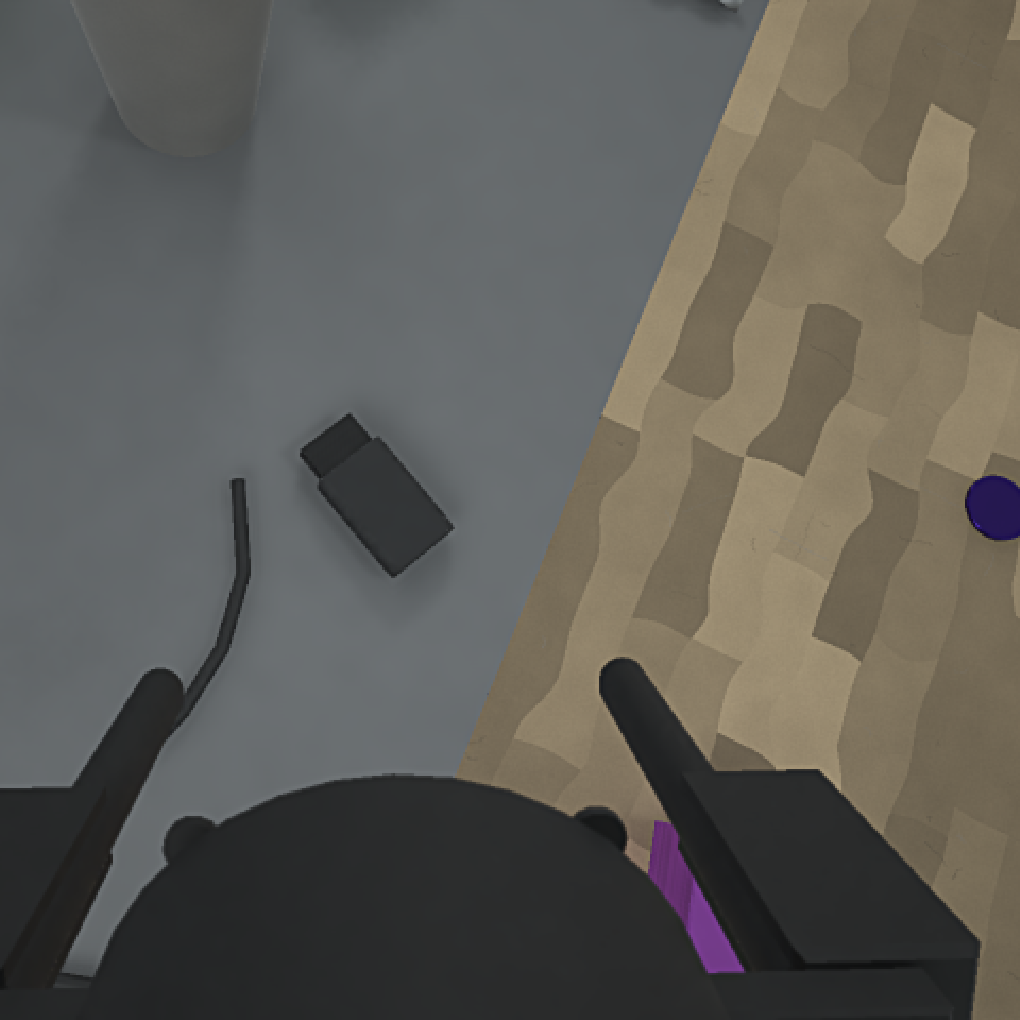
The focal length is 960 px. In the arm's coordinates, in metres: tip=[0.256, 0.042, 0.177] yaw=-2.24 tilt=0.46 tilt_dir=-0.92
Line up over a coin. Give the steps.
Coin: pixel (997, 508)
Where the gripper would land: (339, 711)
Gap right in the picture ≈ 0.232 m
Gap up in the picture ≈ 0.063 m
Picture right, in the arm's axes = (cos(yaw), sin(yaw)) = (cos(-2.24), sin(-2.24)) = (-0.620, -0.784)
Picture up, in the arm's axes = (-sin(yaw), cos(yaw)) = (0.784, -0.620)
Move = gap right * picture right + gap up * picture up = 0.232 * (-0.620, -0.784) + 0.063 * (0.784, -0.620) = (-0.094, -0.221) m
Target = tip + move = (0.256, 0.042) + (-0.094, -0.221) = (0.162, -0.179) m
Length of the move = sqrt((-0.094)^2 + (-0.221)^2) = 0.240 m
Lined up already (within 0.02 m)? 0.240 >= 0.02, so no
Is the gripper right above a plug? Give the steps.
Plug: pixel (375, 494)
Where the gripper would land: (339, 711)
Gap right in the picture ≈ 0.012 m
Gap up in the picture ≈ 0.066 m
Picture right, in the arm's axes = (cos(yaw), sin(yaw)) = (cos(-2.24), sin(-2.24)) = (-0.620, -0.784)
Picture up, in the arm's axes = (-sin(yaw), cos(yaw)) = (0.784, -0.620)
Move = gap right * picture right + gap up * picture up = 0.012 * (-0.620, -0.784) + 0.066 * (0.784, -0.620) = (0.044, -0.050) m
Target = tip + move = (0.256, 0.042) + (0.044, -0.050) = (0.300, -0.008) m
Length of the move = sqrt(0.044^2 + (-0.050)^2) = 0.067 m
Lined up (within 0.02 m)? 0.067 >= 0.02, so no
